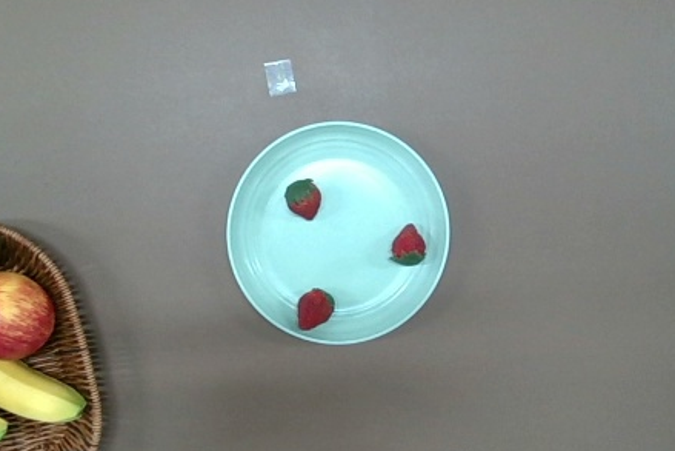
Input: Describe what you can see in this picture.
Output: A pale turquoise plate holding three strawberries sits on a grey-brown surface, with a small shiny clear square above it and a wicker basket of fruit partly in view at the left.
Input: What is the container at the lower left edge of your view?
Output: It is a brown wicker basket.
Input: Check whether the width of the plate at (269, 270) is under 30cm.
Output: Yes
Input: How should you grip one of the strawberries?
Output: Gently, with a light pinch around its sides.
